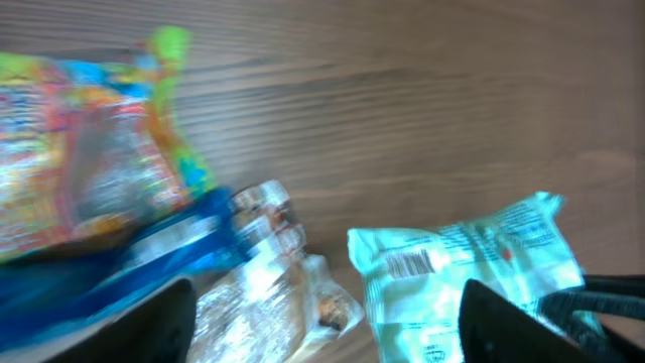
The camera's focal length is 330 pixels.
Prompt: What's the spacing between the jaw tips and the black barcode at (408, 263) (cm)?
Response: 8.7 centimetres

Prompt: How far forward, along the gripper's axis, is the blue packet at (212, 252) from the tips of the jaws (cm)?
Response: 11.2 centimetres

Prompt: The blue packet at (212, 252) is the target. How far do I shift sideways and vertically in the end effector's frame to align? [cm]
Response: Left by 7.7 centimetres; down by 7.1 centimetres

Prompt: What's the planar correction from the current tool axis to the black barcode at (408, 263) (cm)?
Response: Right by 4.5 centimetres; down by 4.0 centimetres

